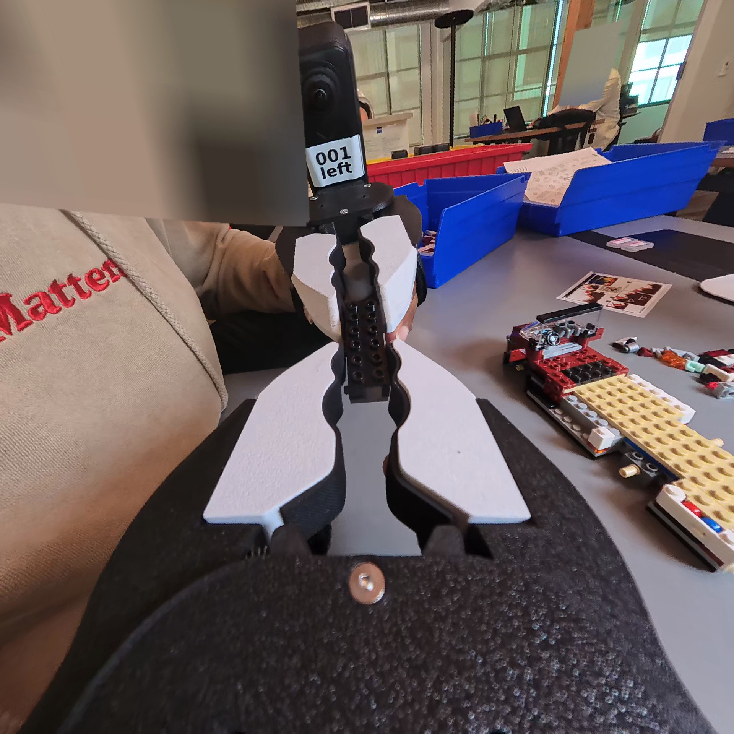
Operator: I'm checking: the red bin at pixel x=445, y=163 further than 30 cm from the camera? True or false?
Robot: True
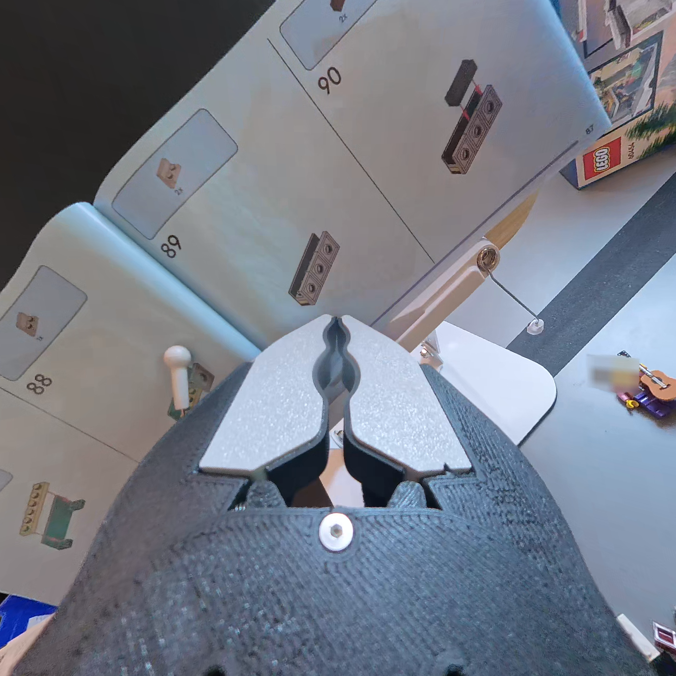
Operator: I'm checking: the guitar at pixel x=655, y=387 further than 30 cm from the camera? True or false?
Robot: False
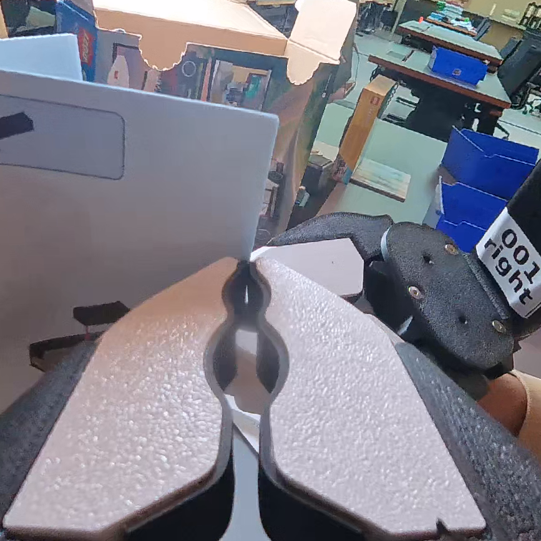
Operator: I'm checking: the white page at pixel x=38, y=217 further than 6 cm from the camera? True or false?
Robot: True
